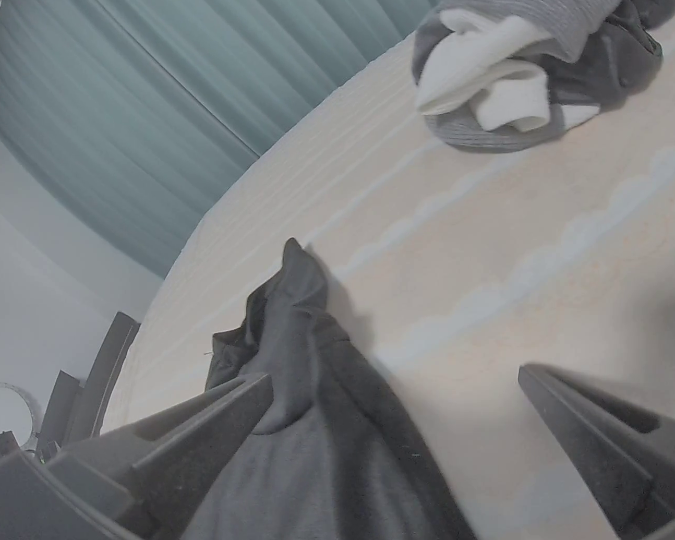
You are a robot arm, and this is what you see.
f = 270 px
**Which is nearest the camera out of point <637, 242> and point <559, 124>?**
point <637, 242>

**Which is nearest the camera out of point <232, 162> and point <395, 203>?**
point <395, 203>

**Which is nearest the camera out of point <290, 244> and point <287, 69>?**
point <290, 244>

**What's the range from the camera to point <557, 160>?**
11 centimetres

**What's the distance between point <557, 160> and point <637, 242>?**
7 centimetres

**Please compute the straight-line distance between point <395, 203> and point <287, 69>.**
137 centimetres

